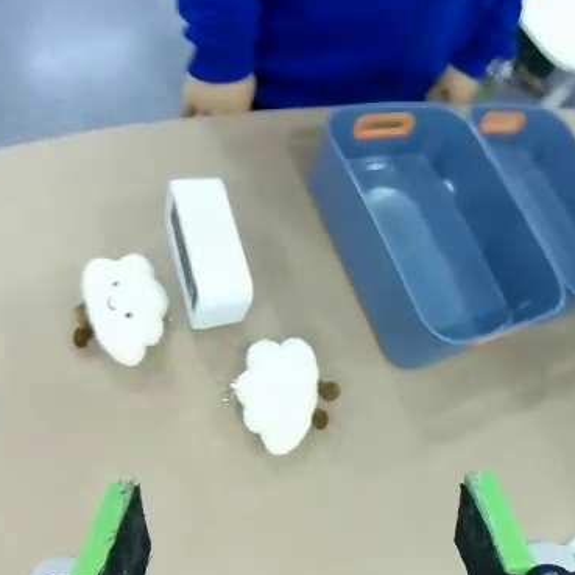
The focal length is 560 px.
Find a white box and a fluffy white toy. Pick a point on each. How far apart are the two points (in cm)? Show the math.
White box: at (212, 267), depth: about 47.3 cm
Fluffy white toy: at (125, 301), depth: about 46.4 cm
Gap across the image: about 8.0 cm
Depth gap = 47.3 - 46.4 = 0.9 cm
Total distance = sqrt(gap across the image^2 + depth gap^2) = sqrt(8.0^2 + 0.9^2) = 8.1 cm
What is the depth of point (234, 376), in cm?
51.9
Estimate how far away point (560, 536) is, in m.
0.562
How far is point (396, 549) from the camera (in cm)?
50.1
